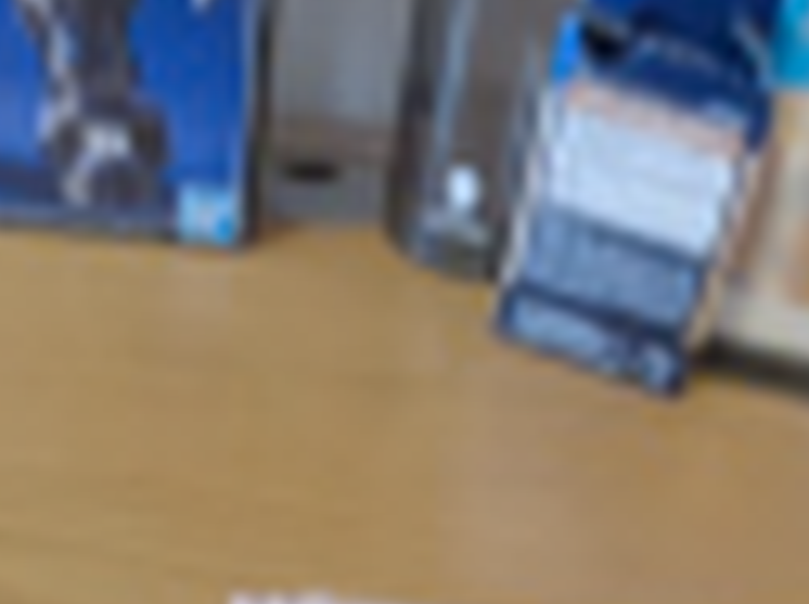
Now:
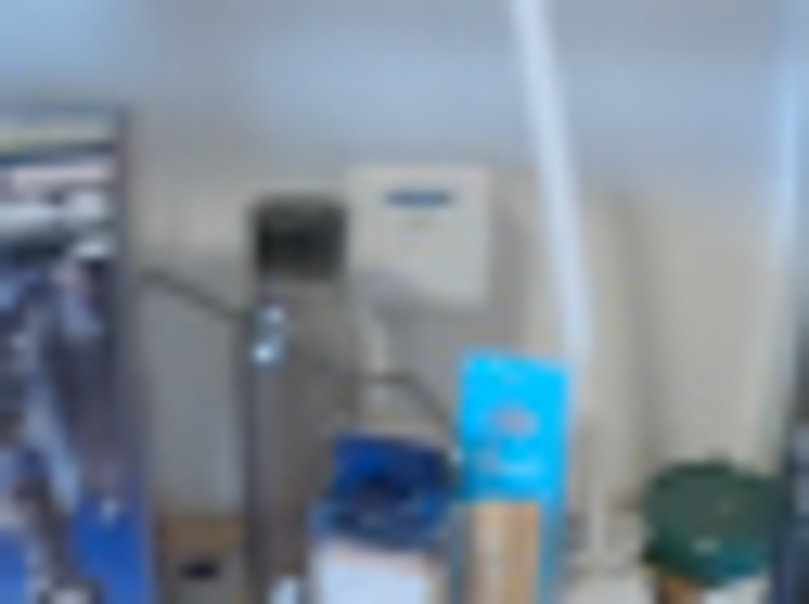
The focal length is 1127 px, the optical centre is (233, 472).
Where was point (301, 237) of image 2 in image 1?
out of view
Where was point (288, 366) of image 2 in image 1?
out of view
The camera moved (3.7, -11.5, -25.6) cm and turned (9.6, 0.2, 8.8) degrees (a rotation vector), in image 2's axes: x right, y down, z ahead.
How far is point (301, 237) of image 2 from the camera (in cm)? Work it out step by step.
Same point in image 1: out of view, so can't triangulate
Depth ~ 56.8 cm
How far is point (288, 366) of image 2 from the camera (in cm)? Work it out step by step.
Same point in image 1: out of view, so can't triangulate
Depth ~ 59.6 cm
